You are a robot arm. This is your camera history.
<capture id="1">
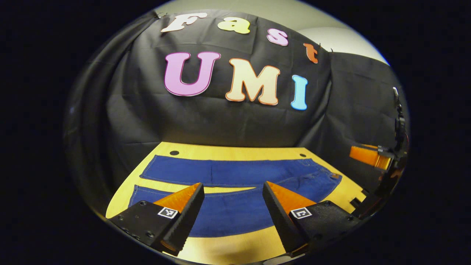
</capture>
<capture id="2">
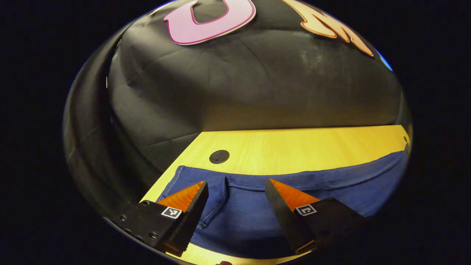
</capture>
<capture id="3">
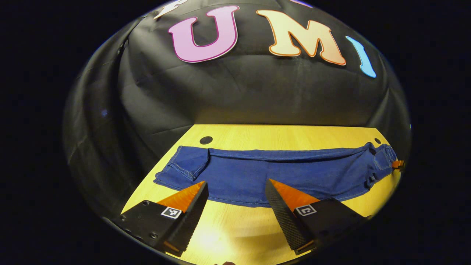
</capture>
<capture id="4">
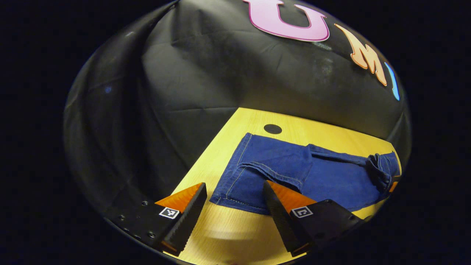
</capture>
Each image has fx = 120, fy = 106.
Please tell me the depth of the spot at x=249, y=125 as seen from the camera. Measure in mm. It's 358mm away.
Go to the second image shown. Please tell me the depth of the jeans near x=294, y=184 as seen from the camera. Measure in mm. It's 168mm away.
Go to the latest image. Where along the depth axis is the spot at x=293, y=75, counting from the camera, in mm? It's 312mm away.
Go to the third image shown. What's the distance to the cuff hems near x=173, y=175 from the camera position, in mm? Close to 300mm.
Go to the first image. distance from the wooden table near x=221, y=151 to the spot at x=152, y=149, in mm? About 429mm apart.
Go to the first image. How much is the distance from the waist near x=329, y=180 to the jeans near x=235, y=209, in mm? ~468mm
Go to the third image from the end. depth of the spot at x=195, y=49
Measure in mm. Depth: 228mm.
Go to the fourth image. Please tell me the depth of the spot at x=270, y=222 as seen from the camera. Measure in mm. That's 113mm.
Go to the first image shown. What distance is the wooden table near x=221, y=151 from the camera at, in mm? It's roughly 663mm from the lens.
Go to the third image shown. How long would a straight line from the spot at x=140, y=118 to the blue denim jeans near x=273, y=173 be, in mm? Approximately 746mm.
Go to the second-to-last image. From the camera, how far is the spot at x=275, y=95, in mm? 400mm from the camera.
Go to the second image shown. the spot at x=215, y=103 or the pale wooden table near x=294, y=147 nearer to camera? The pale wooden table near x=294, y=147 is in front.
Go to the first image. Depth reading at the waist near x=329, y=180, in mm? The camera is 389mm from the waist near x=329, y=180.
